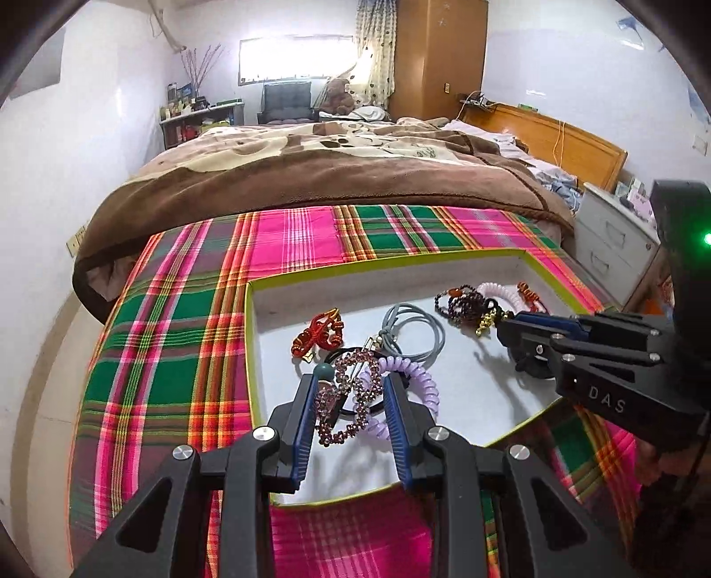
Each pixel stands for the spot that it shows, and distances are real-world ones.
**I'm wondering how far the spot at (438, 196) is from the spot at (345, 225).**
46.2 cm

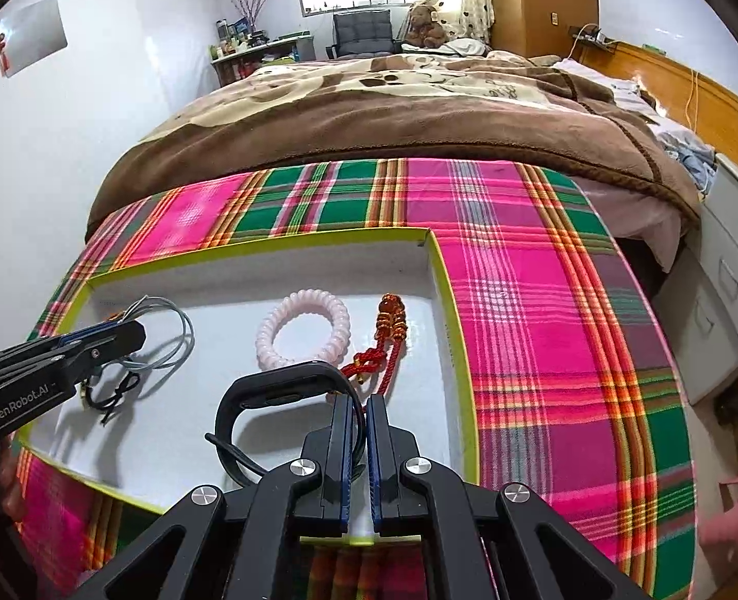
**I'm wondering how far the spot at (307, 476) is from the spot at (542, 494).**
11.0 cm

